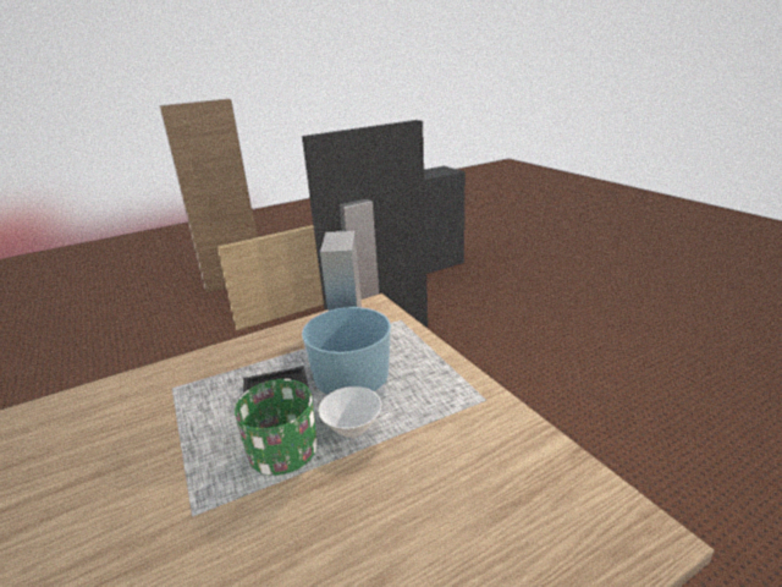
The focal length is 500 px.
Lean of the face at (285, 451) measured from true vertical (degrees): 2
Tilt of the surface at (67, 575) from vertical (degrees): 90
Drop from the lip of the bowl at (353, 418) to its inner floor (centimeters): 5
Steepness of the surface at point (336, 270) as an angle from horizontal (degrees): 90
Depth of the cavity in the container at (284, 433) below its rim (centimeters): 10
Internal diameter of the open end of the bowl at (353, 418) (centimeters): 11
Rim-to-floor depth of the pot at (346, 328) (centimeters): 11
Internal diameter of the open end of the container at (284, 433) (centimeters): 12
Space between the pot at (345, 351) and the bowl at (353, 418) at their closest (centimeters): 3
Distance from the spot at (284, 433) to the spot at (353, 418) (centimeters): 18
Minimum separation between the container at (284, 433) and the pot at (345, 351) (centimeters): 8
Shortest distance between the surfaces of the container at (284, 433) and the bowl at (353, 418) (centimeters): 1
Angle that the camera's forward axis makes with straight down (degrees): 63
